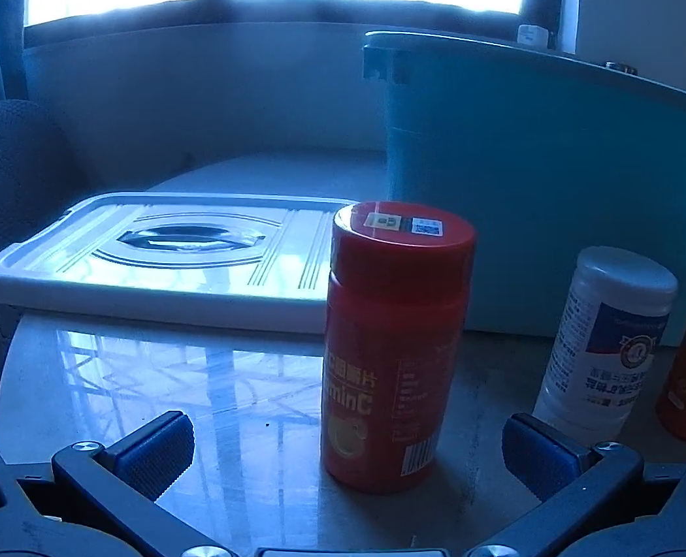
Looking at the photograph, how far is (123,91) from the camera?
0.86 meters

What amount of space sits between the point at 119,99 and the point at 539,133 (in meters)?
0.90

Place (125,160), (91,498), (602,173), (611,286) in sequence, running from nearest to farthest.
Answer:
(91,498)
(611,286)
(602,173)
(125,160)

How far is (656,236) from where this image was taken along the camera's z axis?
0.785ft

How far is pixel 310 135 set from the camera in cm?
87.7

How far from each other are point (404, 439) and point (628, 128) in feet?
0.62

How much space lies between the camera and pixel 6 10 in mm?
665

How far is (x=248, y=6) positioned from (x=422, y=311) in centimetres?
85.8

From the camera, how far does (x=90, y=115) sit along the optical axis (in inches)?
34.93

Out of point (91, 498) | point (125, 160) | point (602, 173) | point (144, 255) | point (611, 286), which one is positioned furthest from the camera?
point (125, 160)

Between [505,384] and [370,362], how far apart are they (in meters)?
0.12

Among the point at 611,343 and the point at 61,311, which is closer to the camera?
the point at 611,343

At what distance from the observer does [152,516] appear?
0.225 ft

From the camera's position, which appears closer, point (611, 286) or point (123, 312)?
point (611, 286)

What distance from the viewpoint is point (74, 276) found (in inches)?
11.45

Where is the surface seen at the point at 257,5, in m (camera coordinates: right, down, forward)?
(-0.162, -0.508, 0.797)

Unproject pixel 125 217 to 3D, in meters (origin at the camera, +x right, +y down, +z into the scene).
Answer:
(-0.203, -0.058, 0.422)

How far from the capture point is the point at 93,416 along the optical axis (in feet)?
0.67

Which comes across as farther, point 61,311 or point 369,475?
point 61,311

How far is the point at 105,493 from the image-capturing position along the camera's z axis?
0.07 m

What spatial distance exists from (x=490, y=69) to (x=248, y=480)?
8.34 inches

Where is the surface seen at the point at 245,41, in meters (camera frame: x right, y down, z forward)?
(-0.182, -0.438, 0.813)

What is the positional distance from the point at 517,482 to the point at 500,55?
19.2 cm
